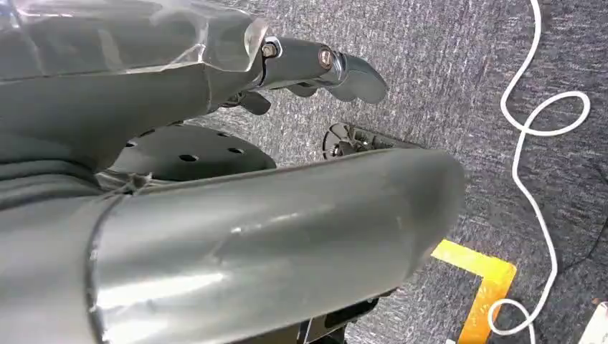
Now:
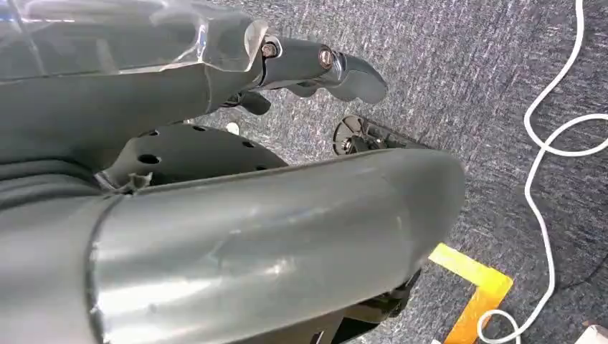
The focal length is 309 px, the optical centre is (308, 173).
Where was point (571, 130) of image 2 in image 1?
[547, 111]
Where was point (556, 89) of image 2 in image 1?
[525, 74]
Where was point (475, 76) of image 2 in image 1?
[448, 71]
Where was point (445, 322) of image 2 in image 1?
[456, 319]
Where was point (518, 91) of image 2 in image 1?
[491, 80]
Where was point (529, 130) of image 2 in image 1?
[507, 115]
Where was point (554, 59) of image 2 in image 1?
[519, 46]
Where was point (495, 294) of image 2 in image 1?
[500, 283]
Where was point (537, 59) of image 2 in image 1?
[504, 48]
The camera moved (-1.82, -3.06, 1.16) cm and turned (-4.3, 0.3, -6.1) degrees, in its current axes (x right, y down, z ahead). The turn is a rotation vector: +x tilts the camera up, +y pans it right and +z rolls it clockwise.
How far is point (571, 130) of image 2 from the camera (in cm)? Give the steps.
Match in image 1: (547, 111)
Lens distortion: small
Corrected for the turn = (547, 111) rotated by (4.3, -0.3, 6.1) degrees = (554, 113)
Parallax in x = 554 - 571 = -17 px
Pixels from centre = 554 - 308 = 246 px
Depth = (focal length * move right - pixels from centre * move ahead) / parallax = (309 * (-1.82) - 246 * 1.16) / (-17) = (-562.38 - 285.36) / (-17) = -847.74 / (-17) = 49.9 cm
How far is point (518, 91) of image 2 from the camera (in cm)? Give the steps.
Match in image 1: (491, 80)
Lens distortion: small
Corrected for the turn = (491, 80) rotated by (4.3, -0.3, 6.1) degrees = (503, 75)
Parallax in y = 75 - 91 = -16 px
Pixels from centre = 75 - 173 = -98 px
Depth = (focal length * move down - pixels from centre * move ahead) / parallax = (309 * (-3.06) - (-98) * 1.16) / (-16) = (-945.54 - (-113.68)) / (-16) = -831.86 / (-16) = 52.0 cm
